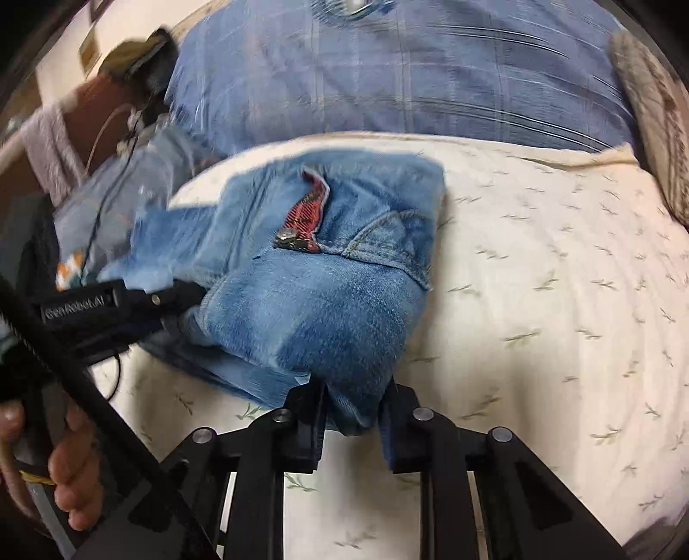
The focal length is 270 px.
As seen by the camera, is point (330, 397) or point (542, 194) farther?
point (542, 194)

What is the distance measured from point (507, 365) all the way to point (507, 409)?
2.3cm

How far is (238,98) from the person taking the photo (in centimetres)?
40.8

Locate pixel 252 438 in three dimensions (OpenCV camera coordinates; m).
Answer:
(-0.028, 0.043, 0.066)

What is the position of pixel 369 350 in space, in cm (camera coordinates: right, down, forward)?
(0.7, 2.1, 9.5)

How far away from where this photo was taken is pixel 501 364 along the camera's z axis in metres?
0.114

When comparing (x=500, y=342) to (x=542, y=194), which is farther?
(x=542, y=194)

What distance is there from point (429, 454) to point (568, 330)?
118 mm

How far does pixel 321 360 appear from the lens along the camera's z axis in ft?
0.303

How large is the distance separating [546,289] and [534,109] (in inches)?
13.38

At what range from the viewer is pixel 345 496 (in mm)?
91

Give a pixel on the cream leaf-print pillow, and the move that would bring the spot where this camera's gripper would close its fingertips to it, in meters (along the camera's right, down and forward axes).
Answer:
(538, 301), offset (0.115, -0.031, 0.002)

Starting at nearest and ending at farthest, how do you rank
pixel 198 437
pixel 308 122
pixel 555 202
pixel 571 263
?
pixel 198 437
pixel 571 263
pixel 555 202
pixel 308 122

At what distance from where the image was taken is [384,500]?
0.288 ft

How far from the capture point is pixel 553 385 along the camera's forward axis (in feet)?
0.323

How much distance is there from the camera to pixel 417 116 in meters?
0.338

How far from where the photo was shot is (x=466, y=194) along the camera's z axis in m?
0.219

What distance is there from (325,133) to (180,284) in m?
0.367

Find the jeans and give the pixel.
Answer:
[319, 310]
